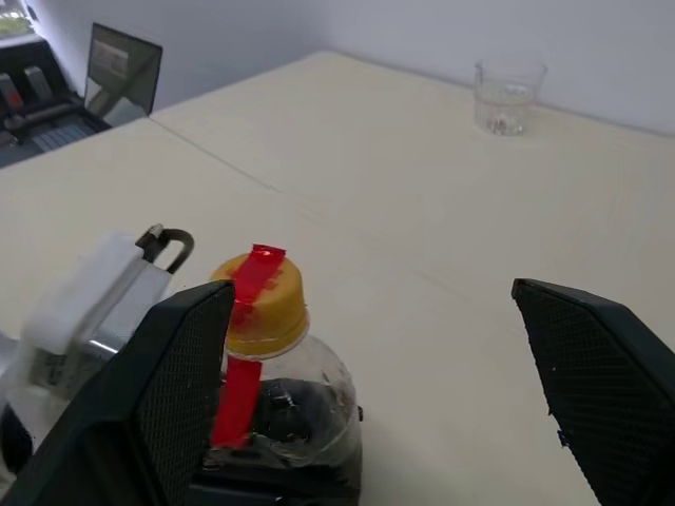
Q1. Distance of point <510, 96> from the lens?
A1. 0.496 meters

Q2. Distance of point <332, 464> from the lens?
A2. 0.166 meters

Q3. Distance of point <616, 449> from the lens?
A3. 0.068 meters

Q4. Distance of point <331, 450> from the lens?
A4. 0.159 meters

